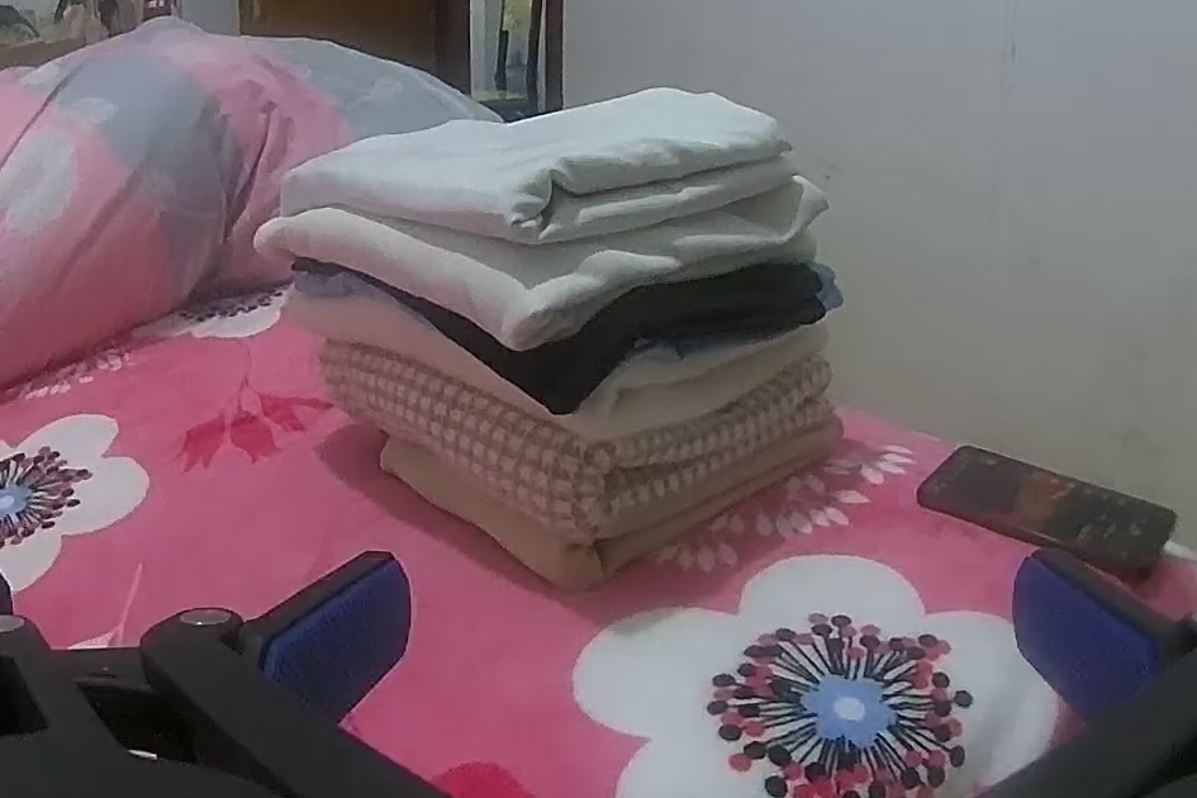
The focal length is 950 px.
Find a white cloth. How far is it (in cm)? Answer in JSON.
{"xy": [656, 153], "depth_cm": 47.5}
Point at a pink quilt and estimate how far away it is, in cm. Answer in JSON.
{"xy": [177, 469], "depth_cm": 60.2}
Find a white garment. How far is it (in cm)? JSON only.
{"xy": [656, 388], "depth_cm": 48.2}
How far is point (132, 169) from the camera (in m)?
0.764
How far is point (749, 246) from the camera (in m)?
0.505
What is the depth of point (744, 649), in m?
0.442
